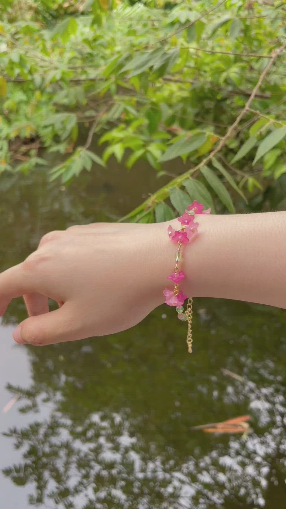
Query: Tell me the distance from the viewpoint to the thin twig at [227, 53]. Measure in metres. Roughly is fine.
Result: Around 1.05 metres
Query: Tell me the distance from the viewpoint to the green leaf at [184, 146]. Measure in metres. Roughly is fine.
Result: Around 0.87 metres
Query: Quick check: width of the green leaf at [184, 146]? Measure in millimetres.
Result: Around 30 millimetres
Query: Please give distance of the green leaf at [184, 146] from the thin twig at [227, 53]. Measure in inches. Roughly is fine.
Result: Around 13 inches
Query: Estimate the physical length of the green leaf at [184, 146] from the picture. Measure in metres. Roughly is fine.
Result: Around 0.09 metres
